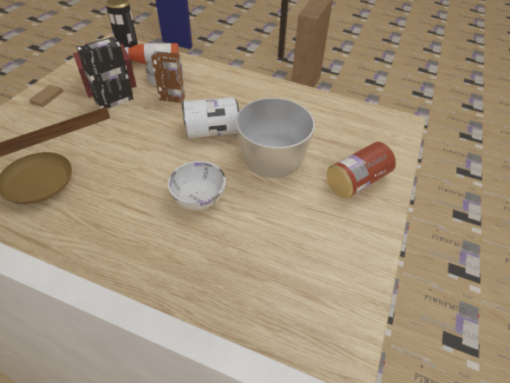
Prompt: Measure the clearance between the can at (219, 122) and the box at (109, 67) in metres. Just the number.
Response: 0.15

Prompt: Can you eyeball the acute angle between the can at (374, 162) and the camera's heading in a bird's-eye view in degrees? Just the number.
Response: 54

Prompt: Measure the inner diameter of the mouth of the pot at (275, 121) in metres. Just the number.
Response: 0.14

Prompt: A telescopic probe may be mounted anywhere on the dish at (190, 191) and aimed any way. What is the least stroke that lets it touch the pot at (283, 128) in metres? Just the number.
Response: 0.06

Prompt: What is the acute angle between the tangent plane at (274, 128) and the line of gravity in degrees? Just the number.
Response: 10

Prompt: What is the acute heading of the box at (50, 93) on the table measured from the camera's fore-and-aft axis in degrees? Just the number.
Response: 20

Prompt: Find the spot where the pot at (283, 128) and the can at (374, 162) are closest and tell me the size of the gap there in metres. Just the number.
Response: 0.05

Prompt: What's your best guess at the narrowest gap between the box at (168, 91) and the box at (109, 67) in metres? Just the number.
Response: 0.06

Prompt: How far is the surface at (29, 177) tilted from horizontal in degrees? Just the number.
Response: 0

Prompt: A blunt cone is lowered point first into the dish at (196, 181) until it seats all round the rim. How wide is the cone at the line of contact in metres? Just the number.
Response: 0.09

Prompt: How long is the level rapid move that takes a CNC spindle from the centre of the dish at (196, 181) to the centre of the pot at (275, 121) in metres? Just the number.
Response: 0.17

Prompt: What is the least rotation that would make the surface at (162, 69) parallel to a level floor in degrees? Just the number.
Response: 90

